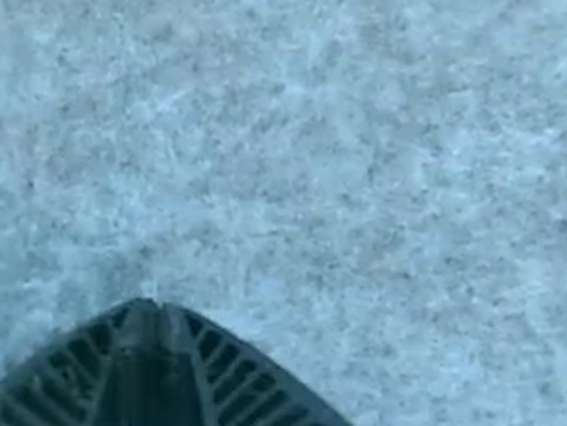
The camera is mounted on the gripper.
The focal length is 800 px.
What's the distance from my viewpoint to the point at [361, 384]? Estimated at 13.7 cm.
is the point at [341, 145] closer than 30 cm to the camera yes
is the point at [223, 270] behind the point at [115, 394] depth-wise yes
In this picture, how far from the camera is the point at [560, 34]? Its depth is about 14.4 cm.
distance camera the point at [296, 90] It's about 14.4 cm away.
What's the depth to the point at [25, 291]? Maybe 14.0 cm.
